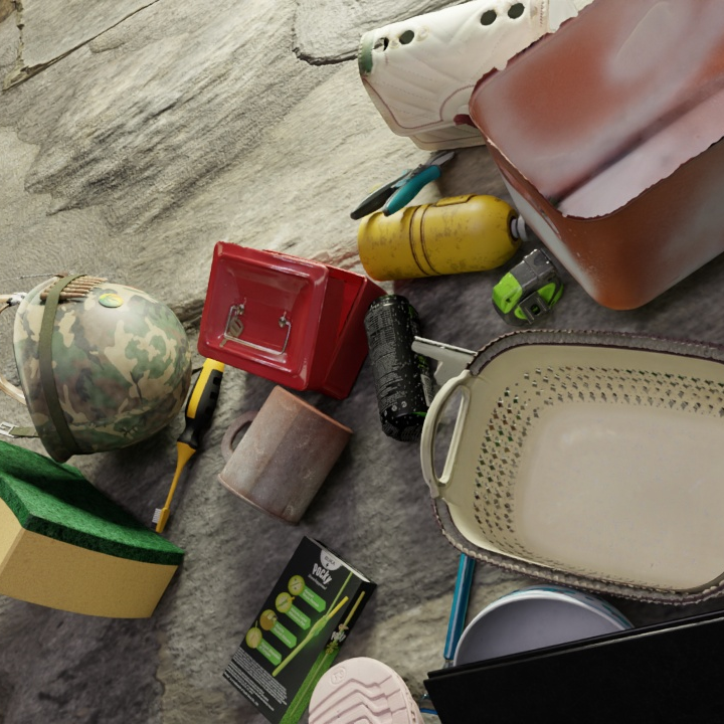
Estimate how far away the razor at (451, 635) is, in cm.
76.5
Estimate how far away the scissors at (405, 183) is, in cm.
90.1
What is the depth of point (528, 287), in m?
0.796
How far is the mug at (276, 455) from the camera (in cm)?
88.0
